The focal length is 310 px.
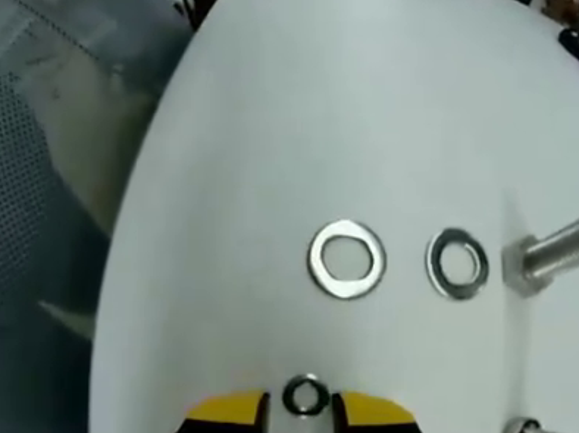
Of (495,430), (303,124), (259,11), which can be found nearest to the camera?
(495,430)

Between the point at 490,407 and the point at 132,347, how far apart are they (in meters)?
0.171

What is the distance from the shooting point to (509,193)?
0.148m

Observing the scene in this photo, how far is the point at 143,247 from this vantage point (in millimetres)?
139

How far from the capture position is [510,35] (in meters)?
0.227

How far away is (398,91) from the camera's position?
17.7 cm

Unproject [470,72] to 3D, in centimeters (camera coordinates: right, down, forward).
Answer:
(13.6, -11.5, 19.0)

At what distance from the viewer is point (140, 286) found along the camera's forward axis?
0.131 metres

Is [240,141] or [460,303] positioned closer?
[460,303]

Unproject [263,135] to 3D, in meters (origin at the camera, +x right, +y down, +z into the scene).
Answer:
(-0.013, -0.043, 0.162)

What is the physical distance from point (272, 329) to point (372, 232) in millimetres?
62

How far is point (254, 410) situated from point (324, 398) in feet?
0.134

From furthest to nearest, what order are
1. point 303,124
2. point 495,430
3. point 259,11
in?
point 259,11 > point 303,124 > point 495,430

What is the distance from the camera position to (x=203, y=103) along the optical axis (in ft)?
0.571

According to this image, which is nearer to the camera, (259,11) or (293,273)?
(293,273)

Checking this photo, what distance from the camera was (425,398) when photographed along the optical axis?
0.355 feet

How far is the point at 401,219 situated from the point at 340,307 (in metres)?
0.052

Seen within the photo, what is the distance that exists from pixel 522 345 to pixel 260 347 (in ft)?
0.428

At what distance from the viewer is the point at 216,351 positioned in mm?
119

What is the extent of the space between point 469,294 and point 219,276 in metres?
0.116

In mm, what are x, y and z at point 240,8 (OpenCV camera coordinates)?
(-41, -182, 223)

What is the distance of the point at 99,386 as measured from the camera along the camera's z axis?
111 mm

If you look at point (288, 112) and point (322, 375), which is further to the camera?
point (288, 112)
